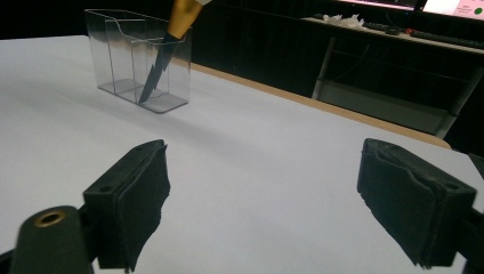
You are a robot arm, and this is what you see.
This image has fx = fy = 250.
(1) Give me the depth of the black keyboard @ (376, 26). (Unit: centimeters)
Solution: 122.3 centimeters
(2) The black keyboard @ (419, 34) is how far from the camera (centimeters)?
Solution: 120.4 centimeters
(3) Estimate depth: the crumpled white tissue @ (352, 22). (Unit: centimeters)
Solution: 115.5 centimeters
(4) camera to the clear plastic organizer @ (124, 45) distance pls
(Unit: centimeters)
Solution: 28.9 centimeters
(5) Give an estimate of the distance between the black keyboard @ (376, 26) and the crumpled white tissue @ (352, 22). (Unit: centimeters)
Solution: 16.5 centimeters
